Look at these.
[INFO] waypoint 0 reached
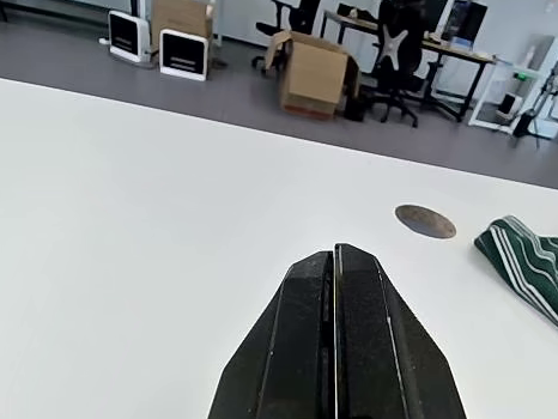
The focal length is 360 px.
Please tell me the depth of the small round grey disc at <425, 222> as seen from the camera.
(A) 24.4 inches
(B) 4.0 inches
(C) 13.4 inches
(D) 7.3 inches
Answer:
(C) 13.4 inches
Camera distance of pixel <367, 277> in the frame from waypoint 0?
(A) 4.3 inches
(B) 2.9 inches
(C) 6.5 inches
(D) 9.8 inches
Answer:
(B) 2.9 inches
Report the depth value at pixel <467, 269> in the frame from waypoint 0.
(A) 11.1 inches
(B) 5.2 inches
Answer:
(A) 11.1 inches
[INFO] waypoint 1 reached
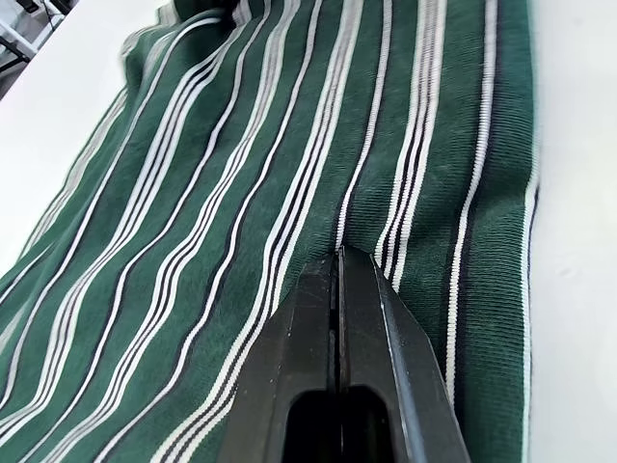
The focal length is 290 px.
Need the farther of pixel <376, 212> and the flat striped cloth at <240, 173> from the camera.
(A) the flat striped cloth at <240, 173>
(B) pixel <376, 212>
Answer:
(A) the flat striped cloth at <240, 173>
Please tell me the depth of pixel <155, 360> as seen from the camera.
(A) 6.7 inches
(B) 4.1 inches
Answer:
(B) 4.1 inches
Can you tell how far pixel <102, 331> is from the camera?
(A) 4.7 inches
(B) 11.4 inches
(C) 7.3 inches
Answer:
(A) 4.7 inches
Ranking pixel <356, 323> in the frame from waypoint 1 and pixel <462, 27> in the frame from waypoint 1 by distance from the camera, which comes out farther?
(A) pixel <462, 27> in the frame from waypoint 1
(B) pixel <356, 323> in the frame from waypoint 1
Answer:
(A) pixel <462, 27> in the frame from waypoint 1
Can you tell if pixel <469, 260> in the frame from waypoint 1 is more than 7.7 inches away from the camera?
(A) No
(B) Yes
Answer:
(A) No
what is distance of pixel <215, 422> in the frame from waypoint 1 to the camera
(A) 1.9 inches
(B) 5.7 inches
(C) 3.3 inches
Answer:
(C) 3.3 inches
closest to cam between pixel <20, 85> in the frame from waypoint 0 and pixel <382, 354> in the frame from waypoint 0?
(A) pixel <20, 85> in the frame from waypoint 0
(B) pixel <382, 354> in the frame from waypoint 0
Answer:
(B) pixel <382, 354> in the frame from waypoint 0
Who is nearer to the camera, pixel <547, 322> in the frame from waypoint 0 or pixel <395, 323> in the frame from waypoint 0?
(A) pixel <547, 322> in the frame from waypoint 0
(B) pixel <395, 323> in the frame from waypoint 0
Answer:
(B) pixel <395, 323> in the frame from waypoint 0
